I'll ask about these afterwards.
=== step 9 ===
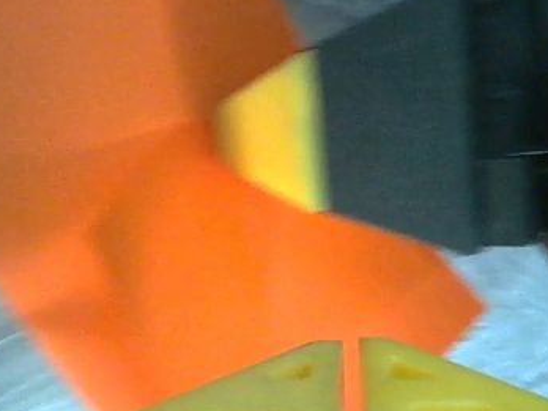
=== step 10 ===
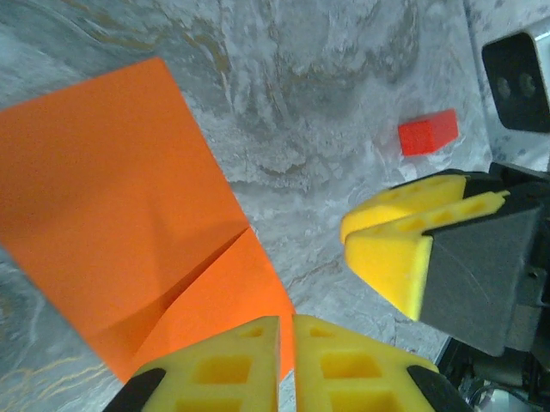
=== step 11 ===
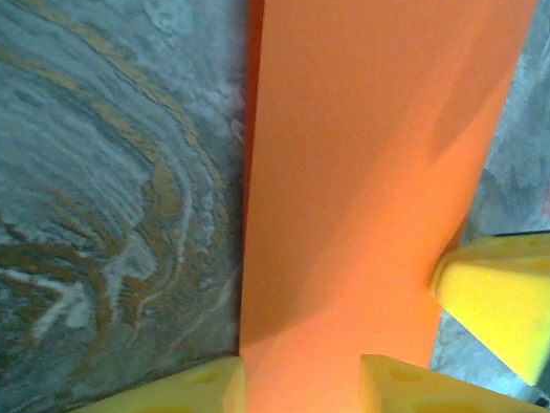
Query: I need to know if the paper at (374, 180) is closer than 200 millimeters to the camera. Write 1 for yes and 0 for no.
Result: 1
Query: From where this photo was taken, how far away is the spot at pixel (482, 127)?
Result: Around 125 millimeters
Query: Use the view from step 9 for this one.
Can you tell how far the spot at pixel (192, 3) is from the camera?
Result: Around 158 millimeters
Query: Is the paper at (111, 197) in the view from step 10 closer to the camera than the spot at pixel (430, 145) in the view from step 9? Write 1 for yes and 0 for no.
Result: 0
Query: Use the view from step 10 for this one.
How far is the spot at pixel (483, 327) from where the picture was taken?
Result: Around 125 millimeters
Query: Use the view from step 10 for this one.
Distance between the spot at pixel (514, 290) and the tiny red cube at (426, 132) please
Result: Around 203 millimeters
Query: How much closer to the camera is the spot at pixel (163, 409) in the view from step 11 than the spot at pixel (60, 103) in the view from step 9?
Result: 74 millimeters
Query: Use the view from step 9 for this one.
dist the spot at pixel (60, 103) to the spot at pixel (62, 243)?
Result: Around 32 millimeters
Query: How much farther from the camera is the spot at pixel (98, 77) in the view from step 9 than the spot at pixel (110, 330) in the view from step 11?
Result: 77 millimeters
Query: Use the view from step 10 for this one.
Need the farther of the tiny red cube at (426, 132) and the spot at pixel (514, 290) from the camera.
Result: The tiny red cube at (426, 132)
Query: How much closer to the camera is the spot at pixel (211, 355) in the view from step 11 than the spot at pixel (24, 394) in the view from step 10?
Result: 41 millimeters
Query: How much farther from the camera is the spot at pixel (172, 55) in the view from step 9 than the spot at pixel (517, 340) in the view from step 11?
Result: 38 millimeters
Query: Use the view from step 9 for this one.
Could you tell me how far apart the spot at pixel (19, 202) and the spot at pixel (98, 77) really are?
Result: Around 33 millimeters
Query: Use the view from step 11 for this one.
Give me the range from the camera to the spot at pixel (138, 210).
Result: Around 67 millimeters
